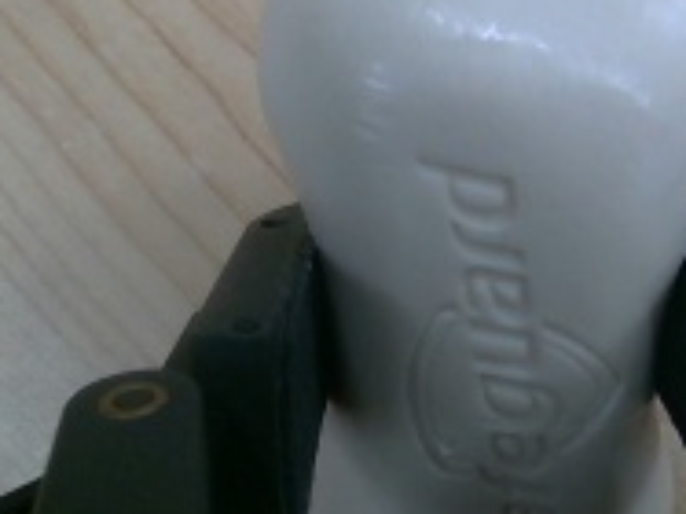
> How much distance separates the camera from the soap bar seen at (504, 225) in millimetres? Leave out the unit.
76
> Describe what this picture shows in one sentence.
A dark gripper is holding a pale, smooth object with raised or pressed lettering on it, above a surface with wood grain.
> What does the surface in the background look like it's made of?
Light-coloured wood
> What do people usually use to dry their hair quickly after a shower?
A hair dryer
> How far is the spot at (166, 457) from where the picture was taken in millimetres? Leave out the unit.
64
> How far from the camera would you say the spot at (658, 45) is in millimetres? Leave out the unit.
70
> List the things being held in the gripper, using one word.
Soap
